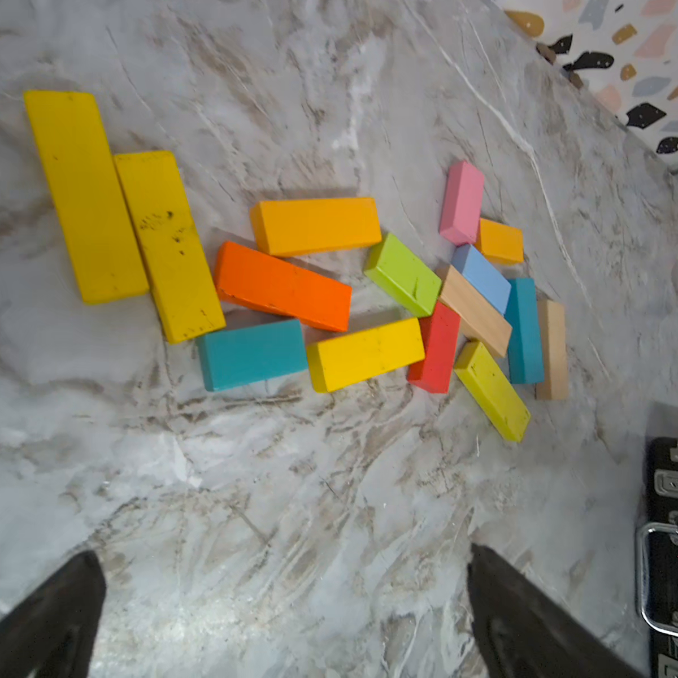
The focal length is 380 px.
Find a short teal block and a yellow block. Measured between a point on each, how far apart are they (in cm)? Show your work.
Short teal block: at (250, 354), depth ≈ 21.5 cm
Yellow block: at (186, 298), depth ≈ 20.1 cm
Gap in the image plane ≈ 4.3 cm
Depth gap = 21.5 - 20.1 = 1.4 cm
Straight-line distance = sqrt(gap in the image plane^2 + depth gap^2) = sqrt(4.3^2 + 1.4^2) = 4.5 cm
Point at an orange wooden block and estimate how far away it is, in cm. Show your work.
Position in the image: (269, 286)
Opposite edges: (275, 314), (291, 264)
Size in pixels = sqrt((291 - 275)^2 + (314 - 264)^2) = 52 px
Actual size ≈ 3.1 cm
Distance = focal length * actual size / size in pixels = 380 * 3.1 / 52 = 22.7 cm
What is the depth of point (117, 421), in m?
0.194
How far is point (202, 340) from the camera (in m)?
0.207
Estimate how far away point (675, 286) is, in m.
0.558
